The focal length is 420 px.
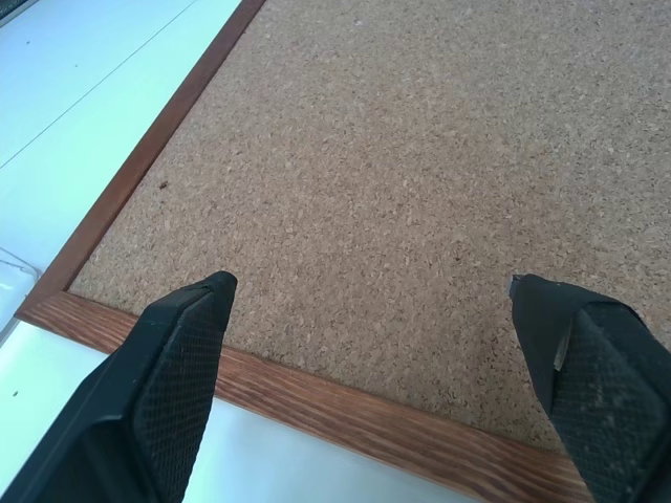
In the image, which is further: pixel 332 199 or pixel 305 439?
pixel 332 199

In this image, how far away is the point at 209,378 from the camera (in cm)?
9.0

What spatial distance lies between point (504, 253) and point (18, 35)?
50.9 cm

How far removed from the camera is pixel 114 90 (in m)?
0.306

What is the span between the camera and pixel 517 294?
10.1 cm

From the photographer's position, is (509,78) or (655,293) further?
(509,78)

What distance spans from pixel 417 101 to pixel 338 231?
0.257 ft

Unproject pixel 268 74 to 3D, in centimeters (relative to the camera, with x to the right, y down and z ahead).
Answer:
(-3.9, -10.3, 23.8)

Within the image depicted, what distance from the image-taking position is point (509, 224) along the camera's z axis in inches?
5.98

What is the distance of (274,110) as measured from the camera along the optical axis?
0.220 metres

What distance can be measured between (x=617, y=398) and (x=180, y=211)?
0.611 feet

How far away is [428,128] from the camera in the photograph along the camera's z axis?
185mm

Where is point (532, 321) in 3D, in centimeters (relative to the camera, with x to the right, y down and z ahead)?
(4.3, 1.5, 9.1)

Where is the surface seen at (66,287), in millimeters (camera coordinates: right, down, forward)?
(-132, 17, 200)

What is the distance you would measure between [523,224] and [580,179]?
0.029m

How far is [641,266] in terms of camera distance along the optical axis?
13.5 centimetres

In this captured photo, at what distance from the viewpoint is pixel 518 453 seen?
0.378ft

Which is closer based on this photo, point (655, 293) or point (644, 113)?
point (655, 293)

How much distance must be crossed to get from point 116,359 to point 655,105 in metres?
0.203

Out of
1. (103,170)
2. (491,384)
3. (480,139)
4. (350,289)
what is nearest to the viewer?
(491,384)

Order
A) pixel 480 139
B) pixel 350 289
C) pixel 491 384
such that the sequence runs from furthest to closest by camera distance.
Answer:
pixel 480 139
pixel 350 289
pixel 491 384

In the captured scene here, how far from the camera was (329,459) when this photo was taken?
13.2 cm
